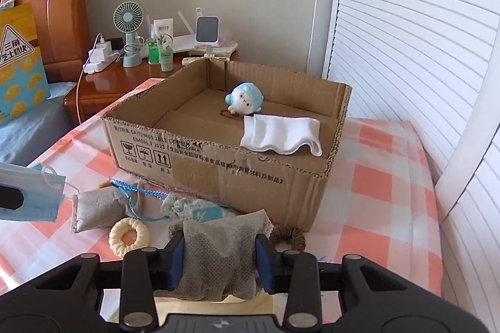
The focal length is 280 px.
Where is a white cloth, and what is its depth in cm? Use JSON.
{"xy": [281, 134], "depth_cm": 35.4}
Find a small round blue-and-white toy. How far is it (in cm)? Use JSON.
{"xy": [246, 99], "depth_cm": 38.3}
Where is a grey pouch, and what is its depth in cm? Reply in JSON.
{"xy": [102, 207], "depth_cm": 26.7}
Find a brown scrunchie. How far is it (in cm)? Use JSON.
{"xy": [291, 235], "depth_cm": 25.0}
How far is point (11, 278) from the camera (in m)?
0.214
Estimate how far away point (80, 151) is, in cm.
37.2
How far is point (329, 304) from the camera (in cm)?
20.5
